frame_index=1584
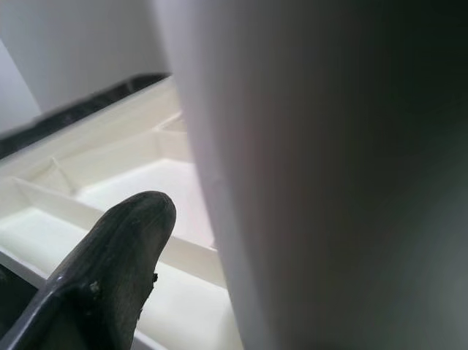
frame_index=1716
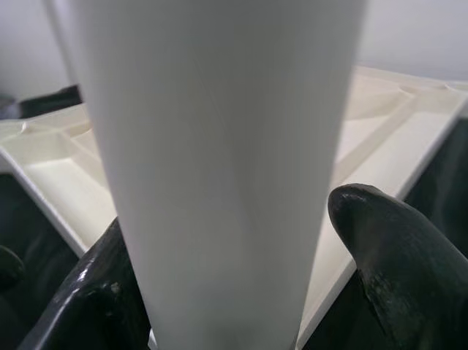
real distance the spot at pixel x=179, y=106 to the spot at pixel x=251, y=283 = 1.4 in.
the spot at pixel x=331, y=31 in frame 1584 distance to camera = 4.5 in.
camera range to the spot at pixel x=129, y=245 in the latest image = 2.4 in.
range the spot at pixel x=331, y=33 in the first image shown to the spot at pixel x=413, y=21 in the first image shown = 1.1 in.
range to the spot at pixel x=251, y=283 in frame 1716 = 2.3 in.
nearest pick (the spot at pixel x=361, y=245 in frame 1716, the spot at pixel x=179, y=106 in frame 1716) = The spot at pixel x=179, y=106 in frame 1716.
